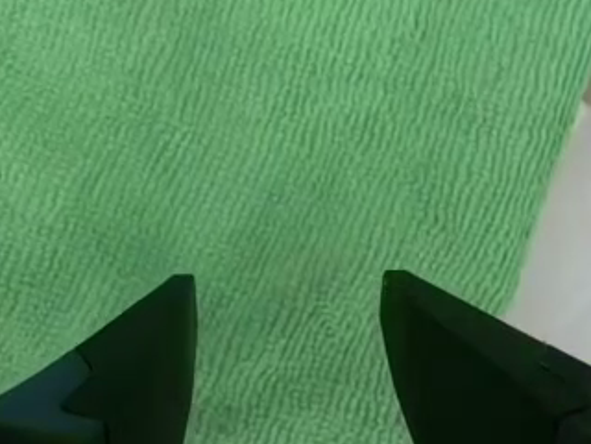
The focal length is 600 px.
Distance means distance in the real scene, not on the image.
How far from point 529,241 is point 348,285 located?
41 mm

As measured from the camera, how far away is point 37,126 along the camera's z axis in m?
0.114

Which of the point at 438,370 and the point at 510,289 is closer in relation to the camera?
the point at 438,370

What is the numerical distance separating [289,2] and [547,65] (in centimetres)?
5.8

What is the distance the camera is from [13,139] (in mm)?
113

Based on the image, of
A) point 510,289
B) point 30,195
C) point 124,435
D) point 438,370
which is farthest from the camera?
point 510,289

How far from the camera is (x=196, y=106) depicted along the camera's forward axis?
0.120 meters

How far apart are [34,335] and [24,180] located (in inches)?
1.22

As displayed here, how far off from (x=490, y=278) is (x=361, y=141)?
1.62 inches

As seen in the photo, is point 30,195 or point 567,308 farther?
point 567,308

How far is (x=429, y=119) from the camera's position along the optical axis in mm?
129

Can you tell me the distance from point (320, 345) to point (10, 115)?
0.079 meters

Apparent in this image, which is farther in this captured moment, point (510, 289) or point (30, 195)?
point (510, 289)

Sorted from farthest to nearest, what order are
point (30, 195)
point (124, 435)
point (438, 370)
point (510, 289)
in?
point (510, 289), point (30, 195), point (438, 370), point (124, 435)

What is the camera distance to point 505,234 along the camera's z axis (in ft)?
0.442

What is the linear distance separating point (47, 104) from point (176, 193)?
0.103ft

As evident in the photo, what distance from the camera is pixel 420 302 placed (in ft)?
0.303

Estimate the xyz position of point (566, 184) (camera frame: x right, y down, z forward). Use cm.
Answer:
(5.9, -0.9, 13.9)

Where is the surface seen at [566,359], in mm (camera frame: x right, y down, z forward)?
(32, 16, 75)

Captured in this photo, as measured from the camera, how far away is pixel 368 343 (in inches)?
5.16

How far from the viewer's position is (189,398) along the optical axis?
9.4 centimetres

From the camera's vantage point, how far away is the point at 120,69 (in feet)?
0.381

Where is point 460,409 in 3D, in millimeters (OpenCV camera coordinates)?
(21, 24, 80)
